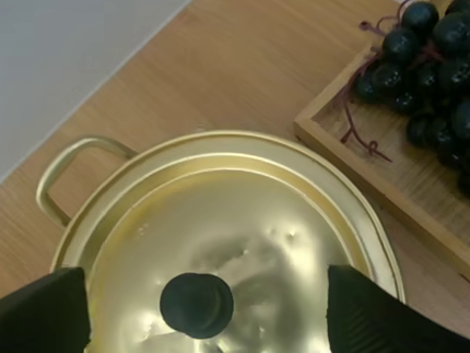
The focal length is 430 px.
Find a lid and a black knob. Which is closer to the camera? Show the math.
Lid: at (247, 211), depth ≈ 20.6 cm
Black knob: at (196, 304), depth ≈ 16.8 cm
Compare the depths: 16.8 < 20.6
Closer: black knob
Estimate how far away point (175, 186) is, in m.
0.221
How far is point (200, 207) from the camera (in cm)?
21.3
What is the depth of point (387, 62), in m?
0.247
